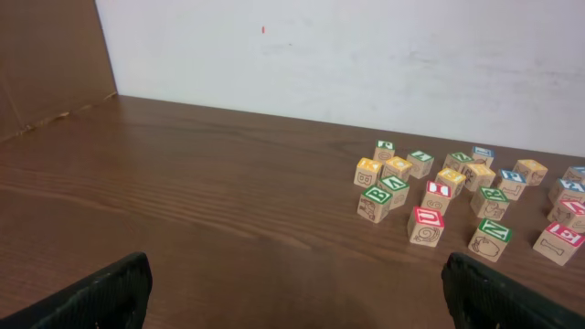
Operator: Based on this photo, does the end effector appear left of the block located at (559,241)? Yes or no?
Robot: yes
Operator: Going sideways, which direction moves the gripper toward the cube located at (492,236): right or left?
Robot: right
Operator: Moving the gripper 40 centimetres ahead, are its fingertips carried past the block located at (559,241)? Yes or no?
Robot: yes
